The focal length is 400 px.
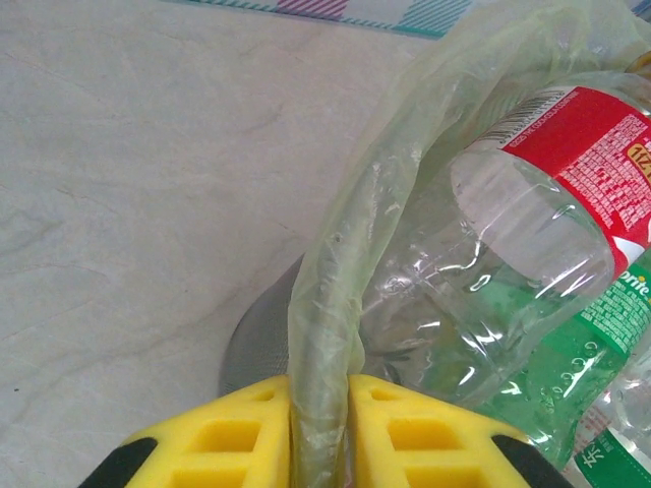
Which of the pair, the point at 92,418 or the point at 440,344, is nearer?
the point at 440,344

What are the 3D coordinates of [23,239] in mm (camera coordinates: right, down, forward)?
(-231, -5, 308)

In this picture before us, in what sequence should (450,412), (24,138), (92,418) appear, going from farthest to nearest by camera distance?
(24,138) > (92,418) > (450,412)

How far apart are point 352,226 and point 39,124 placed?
363 mm

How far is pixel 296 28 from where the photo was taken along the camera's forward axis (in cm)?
46.8

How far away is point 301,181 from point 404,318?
302 mm

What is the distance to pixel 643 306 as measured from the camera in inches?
5.71

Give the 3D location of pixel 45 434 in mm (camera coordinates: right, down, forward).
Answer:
(-195, 134, 280)

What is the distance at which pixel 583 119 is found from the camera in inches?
4.37

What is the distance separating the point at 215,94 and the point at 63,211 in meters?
0.182

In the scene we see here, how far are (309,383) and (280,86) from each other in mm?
417

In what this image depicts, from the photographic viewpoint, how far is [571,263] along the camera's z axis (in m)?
0.112

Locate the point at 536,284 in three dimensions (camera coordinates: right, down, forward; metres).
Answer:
(0.063, 0.011, 0.115)

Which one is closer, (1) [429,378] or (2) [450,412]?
(2) [450,412]

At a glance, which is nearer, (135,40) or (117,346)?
(117,346)

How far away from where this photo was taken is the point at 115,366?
307 mm

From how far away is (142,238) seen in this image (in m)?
0.341

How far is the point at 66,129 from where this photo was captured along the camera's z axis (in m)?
0.342

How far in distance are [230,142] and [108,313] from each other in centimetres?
19.3

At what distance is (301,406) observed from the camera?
0.072 meters

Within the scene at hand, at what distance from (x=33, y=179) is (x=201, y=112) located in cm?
15.8

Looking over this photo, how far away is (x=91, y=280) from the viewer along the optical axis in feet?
1.042

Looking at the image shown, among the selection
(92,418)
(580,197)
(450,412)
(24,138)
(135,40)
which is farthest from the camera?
(135,40)
